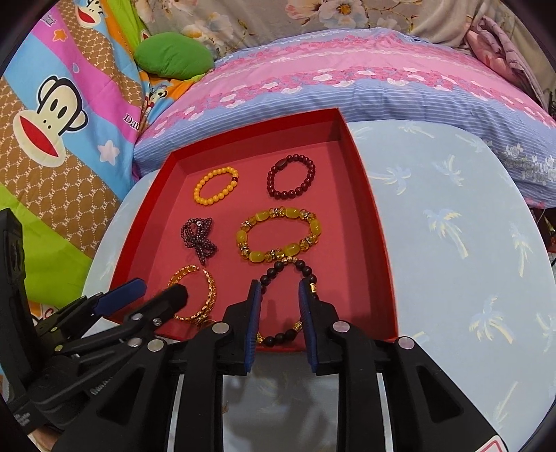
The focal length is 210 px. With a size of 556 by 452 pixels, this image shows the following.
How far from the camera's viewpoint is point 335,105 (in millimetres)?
284

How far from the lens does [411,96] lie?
0.241m

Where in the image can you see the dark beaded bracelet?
(288, 271)

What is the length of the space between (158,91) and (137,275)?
0.673m

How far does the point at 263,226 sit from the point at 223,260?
2.03 inches

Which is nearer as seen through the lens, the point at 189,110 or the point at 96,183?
the point at 96,183

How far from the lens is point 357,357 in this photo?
60mm

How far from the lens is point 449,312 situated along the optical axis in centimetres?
11.7

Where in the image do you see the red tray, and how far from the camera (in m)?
(379, 243), 0.122 m

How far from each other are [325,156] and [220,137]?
5.45 inches

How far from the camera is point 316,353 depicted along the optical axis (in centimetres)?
6.8

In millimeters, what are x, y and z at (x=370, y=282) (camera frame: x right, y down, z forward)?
(68, 36, 149)

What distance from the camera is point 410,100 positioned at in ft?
0.799

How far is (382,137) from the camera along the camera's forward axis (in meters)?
0.236

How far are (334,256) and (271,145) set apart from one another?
17.3cm

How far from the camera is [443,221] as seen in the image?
0.508 ft

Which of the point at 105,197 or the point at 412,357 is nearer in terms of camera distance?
the point at 412,357

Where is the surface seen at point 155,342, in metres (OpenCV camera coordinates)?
(-0.047, 0.042, 0.065)
